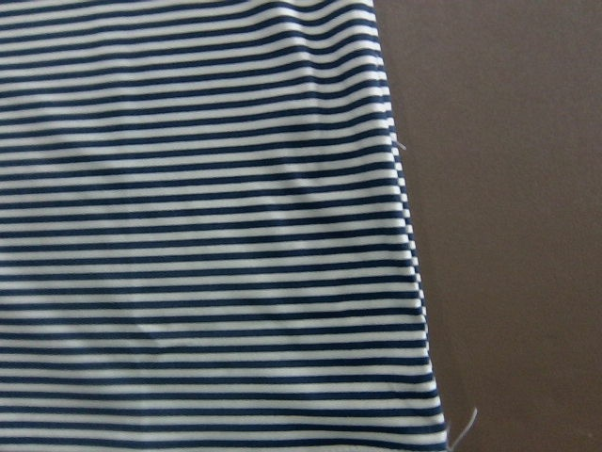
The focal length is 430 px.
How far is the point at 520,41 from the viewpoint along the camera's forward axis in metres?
0.17

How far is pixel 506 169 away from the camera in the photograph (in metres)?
0.17

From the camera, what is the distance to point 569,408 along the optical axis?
0.17 metres

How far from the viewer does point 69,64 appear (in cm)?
19.9

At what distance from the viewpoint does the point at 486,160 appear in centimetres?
17.4

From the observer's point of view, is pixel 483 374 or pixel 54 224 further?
pixel 54 224

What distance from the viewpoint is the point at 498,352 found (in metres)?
0.17

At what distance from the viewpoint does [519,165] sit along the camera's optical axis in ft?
0.57

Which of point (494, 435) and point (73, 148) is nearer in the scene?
point (494, 435)

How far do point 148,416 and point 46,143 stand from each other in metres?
0.13

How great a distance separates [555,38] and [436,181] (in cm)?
7.4

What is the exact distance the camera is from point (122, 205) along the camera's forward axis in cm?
19.1

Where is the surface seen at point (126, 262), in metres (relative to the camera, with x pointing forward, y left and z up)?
(0.189, 0.077, -0.016)

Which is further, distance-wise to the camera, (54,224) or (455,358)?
(54,224)

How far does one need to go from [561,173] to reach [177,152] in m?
0.16

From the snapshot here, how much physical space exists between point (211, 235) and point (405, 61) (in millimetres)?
109

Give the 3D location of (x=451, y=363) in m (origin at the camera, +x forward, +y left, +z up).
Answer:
(0.172, -0.059, -0.055)

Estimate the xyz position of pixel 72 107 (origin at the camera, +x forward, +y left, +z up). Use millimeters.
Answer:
(197, 104, 53)

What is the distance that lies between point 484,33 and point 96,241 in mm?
186

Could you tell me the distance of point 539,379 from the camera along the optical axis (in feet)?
0.55

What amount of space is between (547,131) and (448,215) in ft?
0.17
